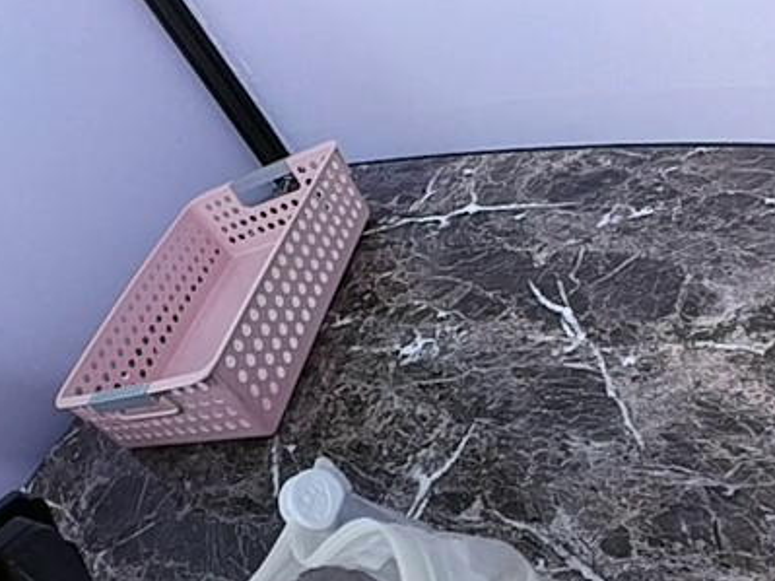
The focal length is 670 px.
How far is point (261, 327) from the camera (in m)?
0.48
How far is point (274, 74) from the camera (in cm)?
74.7
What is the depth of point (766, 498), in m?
0.28
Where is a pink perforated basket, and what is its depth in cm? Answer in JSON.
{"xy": [218, 364], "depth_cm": 43.2}
